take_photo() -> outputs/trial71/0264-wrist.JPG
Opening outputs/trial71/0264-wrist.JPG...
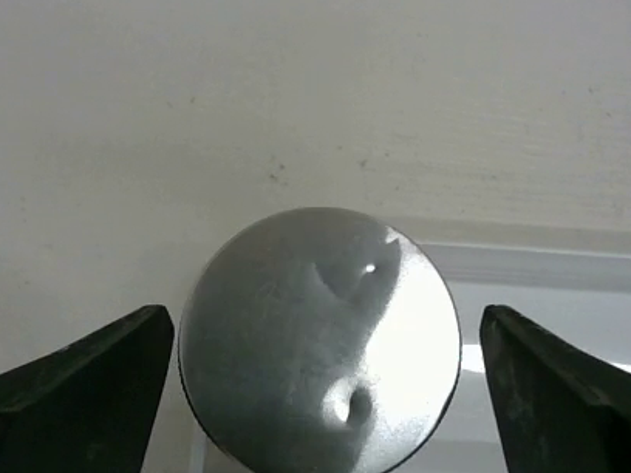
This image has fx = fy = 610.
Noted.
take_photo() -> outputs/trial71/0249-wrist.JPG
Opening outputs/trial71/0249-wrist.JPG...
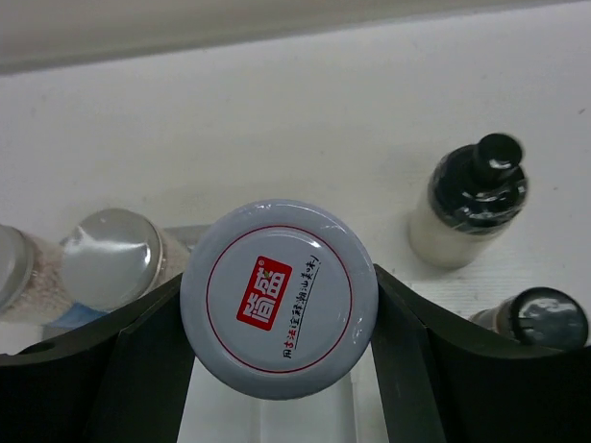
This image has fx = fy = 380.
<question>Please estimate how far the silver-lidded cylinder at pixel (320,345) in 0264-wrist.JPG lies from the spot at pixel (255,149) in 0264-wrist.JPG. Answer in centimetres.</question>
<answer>~19.3cm.</answer>
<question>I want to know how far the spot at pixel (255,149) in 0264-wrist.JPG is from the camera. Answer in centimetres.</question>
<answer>~30.1cm.</answer>
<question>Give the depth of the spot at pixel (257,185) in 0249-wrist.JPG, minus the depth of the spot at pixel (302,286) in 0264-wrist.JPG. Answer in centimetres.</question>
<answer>26.0cm.</answer>
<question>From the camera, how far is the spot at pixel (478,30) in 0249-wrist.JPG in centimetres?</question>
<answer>~41.3cm.</answer>
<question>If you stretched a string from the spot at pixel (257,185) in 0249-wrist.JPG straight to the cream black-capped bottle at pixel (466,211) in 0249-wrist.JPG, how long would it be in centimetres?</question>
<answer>~21.2cm.</answer>
